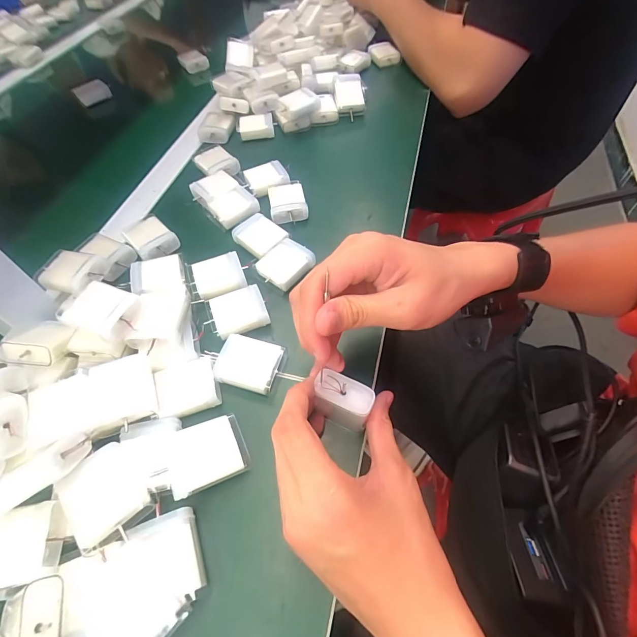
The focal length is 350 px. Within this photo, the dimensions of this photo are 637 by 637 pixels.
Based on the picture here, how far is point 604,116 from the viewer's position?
2.123 ft

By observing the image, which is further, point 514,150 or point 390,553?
point 514,150

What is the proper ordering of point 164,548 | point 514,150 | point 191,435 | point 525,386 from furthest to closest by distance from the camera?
point 514,150 > point 525,386 > point 191,435 > point 164,548

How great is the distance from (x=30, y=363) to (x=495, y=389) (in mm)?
469

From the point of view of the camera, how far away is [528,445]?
33.1 centimetres

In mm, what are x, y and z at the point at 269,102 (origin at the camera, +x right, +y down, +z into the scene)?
(-70, -312, 506)

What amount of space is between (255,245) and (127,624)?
30.0 cm

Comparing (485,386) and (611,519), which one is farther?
(485,386)

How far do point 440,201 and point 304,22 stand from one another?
42.5 cm

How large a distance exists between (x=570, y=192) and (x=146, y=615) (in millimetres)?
2042

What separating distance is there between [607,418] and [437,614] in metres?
0.301

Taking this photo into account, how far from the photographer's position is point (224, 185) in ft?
1.370

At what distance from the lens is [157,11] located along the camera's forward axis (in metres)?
1.612

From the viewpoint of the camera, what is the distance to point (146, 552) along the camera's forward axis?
210 mm

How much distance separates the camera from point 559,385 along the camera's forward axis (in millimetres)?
398

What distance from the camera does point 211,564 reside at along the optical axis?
0.735 feet

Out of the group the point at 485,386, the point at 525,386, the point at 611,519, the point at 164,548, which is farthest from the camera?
the point at 485,386

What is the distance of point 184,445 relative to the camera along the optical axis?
0.240 meters

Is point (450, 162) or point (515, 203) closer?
point (450, 162)

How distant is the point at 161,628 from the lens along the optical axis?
189mm

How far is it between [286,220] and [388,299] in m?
0.226

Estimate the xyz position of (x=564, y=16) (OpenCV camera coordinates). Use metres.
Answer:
(0.328, -0.405, 0.468)

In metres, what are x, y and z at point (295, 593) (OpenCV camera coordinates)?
(-0.014, 0.170, 0.217)
